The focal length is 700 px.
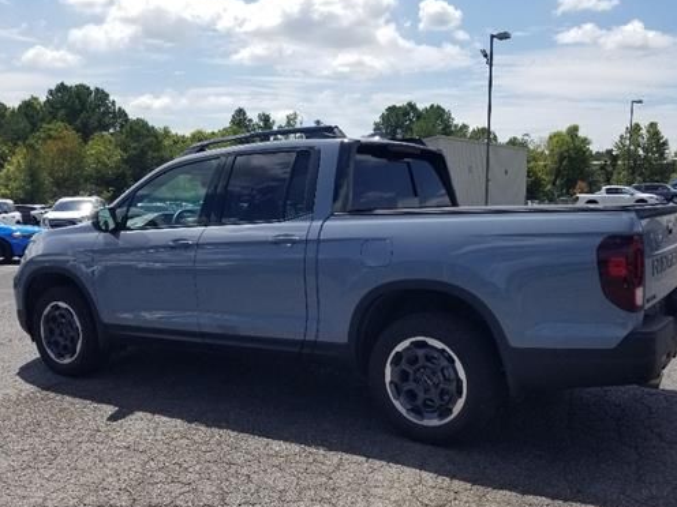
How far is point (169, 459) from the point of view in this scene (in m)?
4.22

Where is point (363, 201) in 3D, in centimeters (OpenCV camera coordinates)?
(18, -37, 489)

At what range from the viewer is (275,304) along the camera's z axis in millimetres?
4800

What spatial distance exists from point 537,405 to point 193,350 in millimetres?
2594

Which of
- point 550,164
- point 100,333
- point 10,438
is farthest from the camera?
point 550,164

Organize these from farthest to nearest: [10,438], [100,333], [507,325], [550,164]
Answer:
1. [550,164]
2. [100,333]
3. [10,438]
4. [507,325]

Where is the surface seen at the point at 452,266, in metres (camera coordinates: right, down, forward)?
(0.67, 0.08, 4.07)

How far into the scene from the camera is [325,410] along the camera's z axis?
5.02m

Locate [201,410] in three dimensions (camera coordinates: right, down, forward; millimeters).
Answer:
(-994, 1144, 5096)

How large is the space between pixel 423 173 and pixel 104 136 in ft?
261

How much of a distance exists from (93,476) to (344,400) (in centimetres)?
191

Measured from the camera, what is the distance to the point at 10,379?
6.07 m

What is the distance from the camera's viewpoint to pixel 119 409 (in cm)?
520

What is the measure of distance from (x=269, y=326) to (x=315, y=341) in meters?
0.38

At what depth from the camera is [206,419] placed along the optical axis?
194 inches

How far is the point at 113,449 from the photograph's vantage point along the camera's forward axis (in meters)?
4.43

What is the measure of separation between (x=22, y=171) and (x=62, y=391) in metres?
54.2

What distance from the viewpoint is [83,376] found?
6050 millimetres

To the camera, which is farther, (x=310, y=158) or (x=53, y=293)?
(x=53, y=293)

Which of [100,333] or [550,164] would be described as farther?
[550,164]

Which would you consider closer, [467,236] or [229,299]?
[467,236]

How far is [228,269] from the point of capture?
498 cm

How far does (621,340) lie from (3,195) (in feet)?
198
